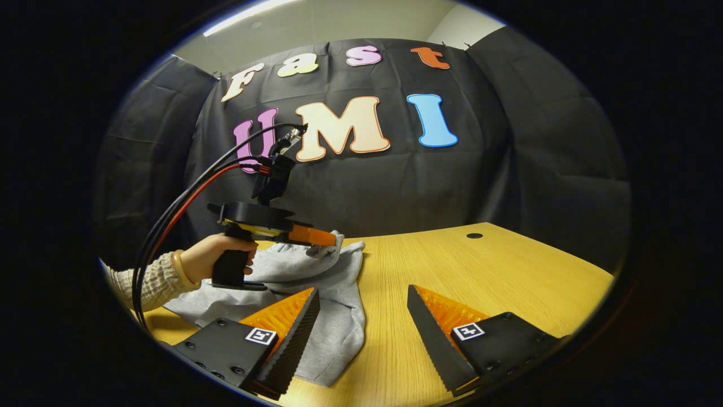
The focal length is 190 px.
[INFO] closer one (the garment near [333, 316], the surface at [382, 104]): the garment near [333, 316]
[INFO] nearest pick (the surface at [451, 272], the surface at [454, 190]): the surface at [451, 272]
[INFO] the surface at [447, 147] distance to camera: 0.647 metres
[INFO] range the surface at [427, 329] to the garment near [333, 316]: 0.188 metres
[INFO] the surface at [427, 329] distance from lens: 0.088 metres
